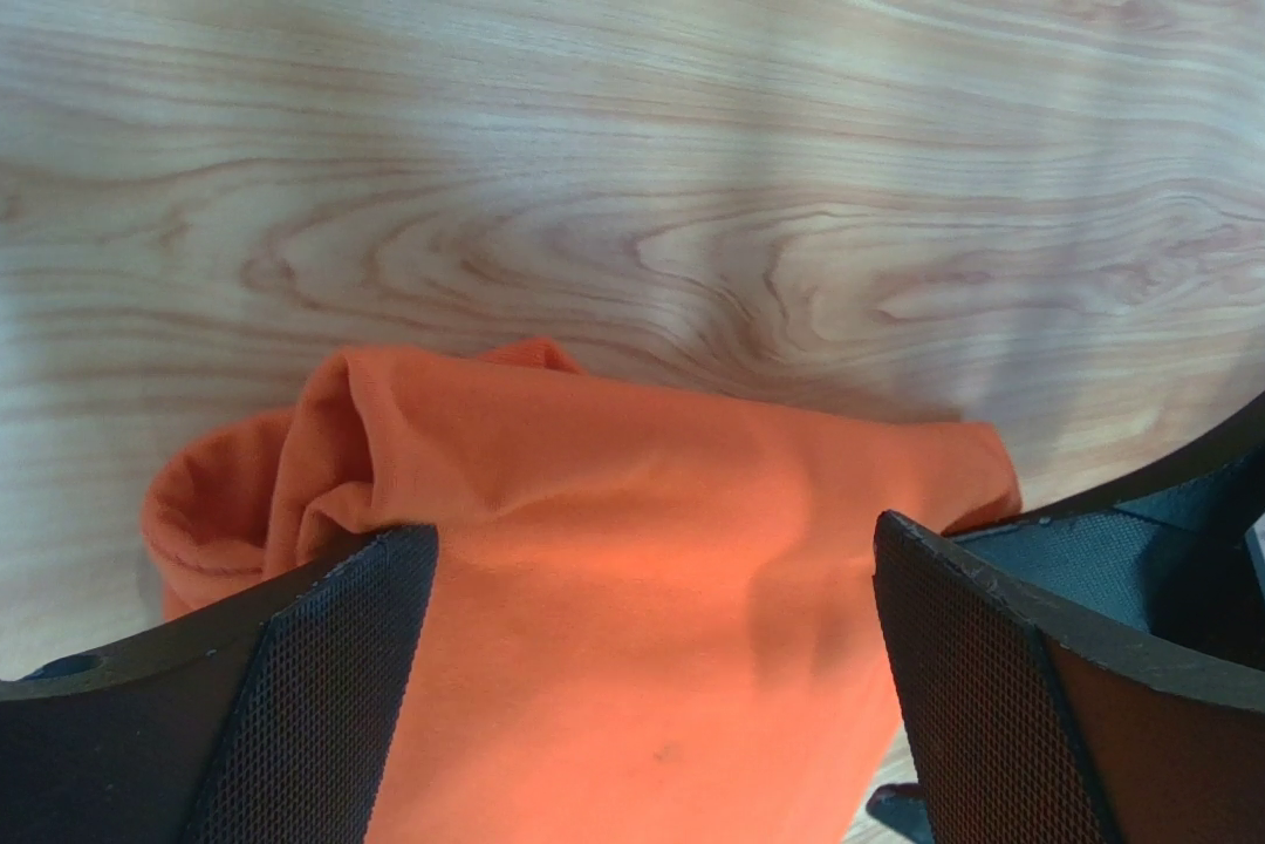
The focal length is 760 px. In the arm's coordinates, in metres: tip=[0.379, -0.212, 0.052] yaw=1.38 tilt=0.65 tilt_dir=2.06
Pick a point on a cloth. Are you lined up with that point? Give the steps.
Cloth: pixel (652, 705)
Where the gripper would land if lowered vertically: (628, 503)
Error right in the image ~ 0.011 m
Error up in the image ~ -0.070 m
Image right, in the arm's axes = (cos(yaw), sin(yaw)) = (cos(1.38), sin(1.38)) = (0.190, 0.982)
Image up, in the arm's axes = (-sin(yaw), cos(yaw)) = (-0.982, 0.190)
Move = error right * image right + error up * image up = 0.011 * (0.190, 0.982) + (-0.070) * (-0.982, 0.190) = (0.071, -0.002) m
New position = tip + move = (0.379, -0.212) + (0.071, -0.002) = (0.450, -0.214) m
Distance to move = sqrt(0.071**2 + (-0.002)**2) = 0.071 m
Lined up (within 0.02 m)? 0.071 >= 0.02, so no
